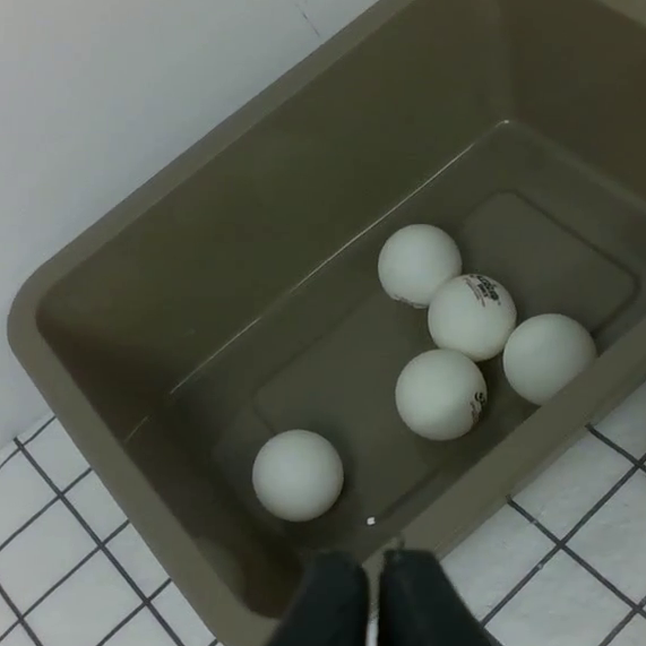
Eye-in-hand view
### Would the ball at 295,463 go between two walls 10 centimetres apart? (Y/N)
Y

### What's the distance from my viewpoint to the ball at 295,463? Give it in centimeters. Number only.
43.3

